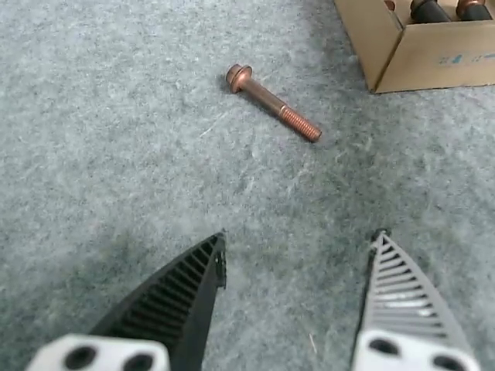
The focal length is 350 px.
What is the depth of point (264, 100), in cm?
23.4
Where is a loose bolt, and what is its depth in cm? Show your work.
Pixel: (272, 101)
Opposite edges: (229, 68), (308, 140)
Span in pixels = √((308 − 229)² + (140 − 68)²) = 107 px
Real span ≈ 7.4 cm
Depth = focal length × real span ÷ span in pixels = 350 × 7.4 ÷ 107 = 24.2 cm
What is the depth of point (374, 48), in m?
0.238
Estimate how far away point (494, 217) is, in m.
0.201
